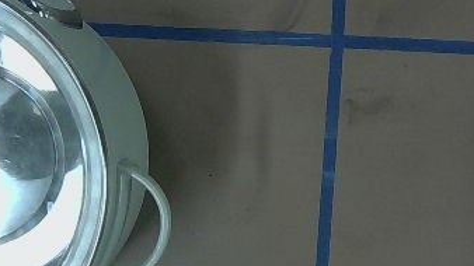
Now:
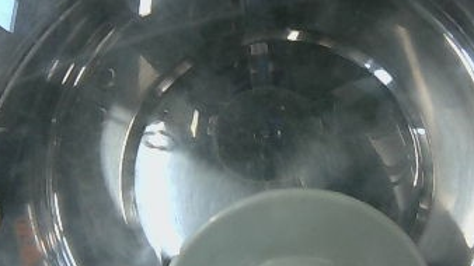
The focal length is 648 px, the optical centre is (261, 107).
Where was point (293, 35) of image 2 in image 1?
out of view
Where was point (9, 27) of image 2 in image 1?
out of view
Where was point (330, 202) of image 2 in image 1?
out of view
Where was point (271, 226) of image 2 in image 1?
out of view
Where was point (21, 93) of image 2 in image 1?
out of view
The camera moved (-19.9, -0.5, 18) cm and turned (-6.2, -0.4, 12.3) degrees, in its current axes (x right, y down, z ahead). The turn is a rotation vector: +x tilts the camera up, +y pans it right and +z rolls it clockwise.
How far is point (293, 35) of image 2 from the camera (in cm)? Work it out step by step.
In image 1: out of view, so can't triangulate
Depth ≈ 24.5 cm
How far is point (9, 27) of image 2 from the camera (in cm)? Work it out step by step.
In image 1: out of view, so can't triangulate
Depth ≈ 18.5 cm
